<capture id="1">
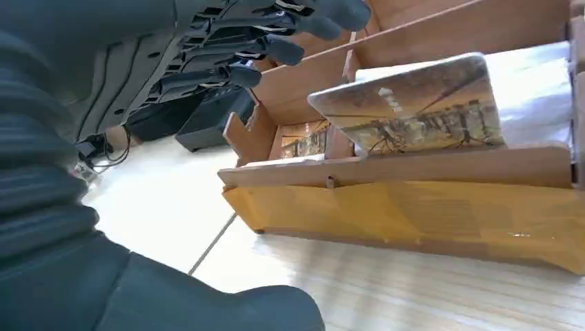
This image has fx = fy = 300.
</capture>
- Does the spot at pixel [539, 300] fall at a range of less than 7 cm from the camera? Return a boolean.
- False
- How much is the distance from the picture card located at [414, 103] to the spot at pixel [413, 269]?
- Approximately 10.6 cm
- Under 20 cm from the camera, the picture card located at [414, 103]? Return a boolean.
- True
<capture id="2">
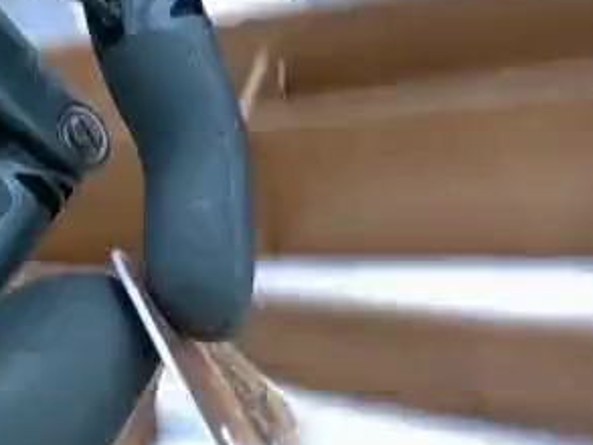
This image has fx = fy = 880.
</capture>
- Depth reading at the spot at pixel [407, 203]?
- Approximately 22.7 cm
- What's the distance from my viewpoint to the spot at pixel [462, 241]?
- Approximately 22.7 cm
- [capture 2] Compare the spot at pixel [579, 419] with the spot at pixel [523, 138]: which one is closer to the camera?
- The spot at pixel [579, 419]
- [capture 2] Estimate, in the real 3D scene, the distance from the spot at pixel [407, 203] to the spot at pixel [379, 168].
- Approximately 1.1 cm
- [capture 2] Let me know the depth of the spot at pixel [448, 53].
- Approximately 23.3 cm
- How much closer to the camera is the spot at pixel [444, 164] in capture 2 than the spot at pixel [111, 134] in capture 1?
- 72.8 cm
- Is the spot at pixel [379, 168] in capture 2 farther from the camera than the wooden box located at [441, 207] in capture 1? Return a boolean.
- True
